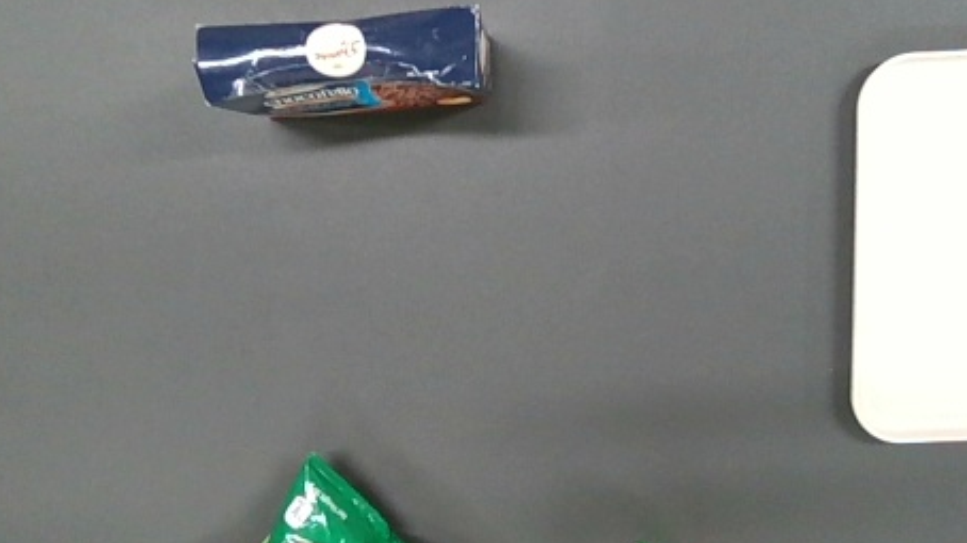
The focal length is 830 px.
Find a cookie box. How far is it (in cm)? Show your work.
Pixel: (343, 64)
Edge pixels: (200, 76), (488, 54)
Size in pixels = √((488 - 200)² + (76 - 54)²) = 289 px
True size ≈ 15.5 cm
Depth = focal length × true size / size in pixels = 830 × 15.5 / 289 = 44.5 cm
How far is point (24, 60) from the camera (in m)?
0.554
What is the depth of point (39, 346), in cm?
58.9
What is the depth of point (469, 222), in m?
0.570
